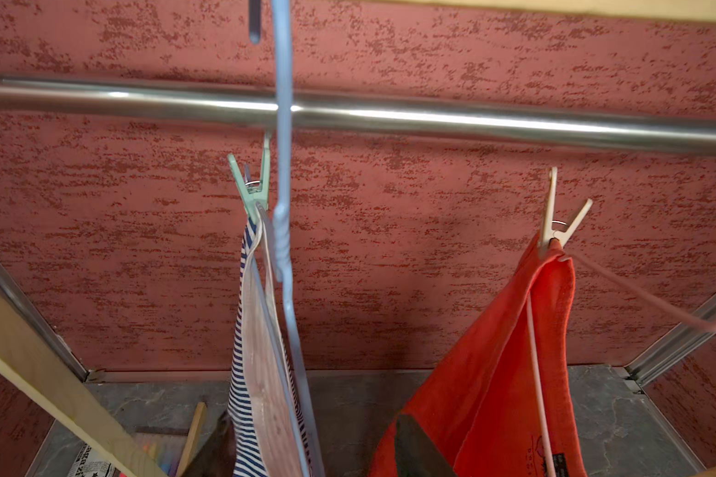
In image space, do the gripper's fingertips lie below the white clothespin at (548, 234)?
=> Yes.
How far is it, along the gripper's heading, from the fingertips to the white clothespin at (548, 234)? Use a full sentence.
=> Counting only the direction the gripper points, the white clothespin at (548, 234) is ahead of the jaw tips by 188 millimeters.
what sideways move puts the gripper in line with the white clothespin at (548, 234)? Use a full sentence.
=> With respect to the gripper tips, the lateral displacement of the white clothespin at (548, 234) is 204 millimeters right.
